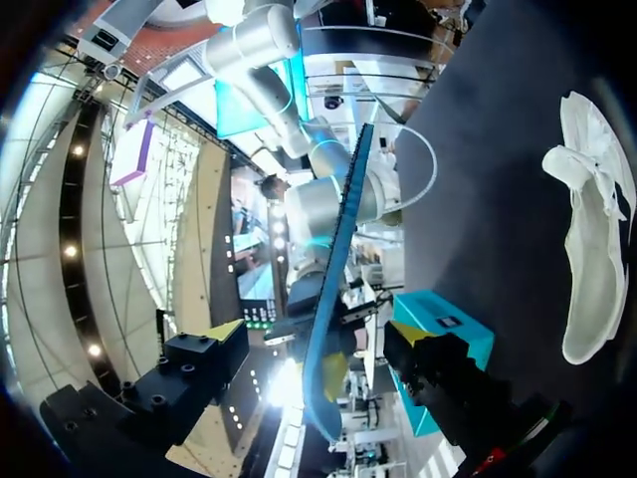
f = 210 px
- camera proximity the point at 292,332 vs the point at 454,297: the point at 292,332
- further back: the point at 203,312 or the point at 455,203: the point at 203,312
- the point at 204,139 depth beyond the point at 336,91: 1778 mm
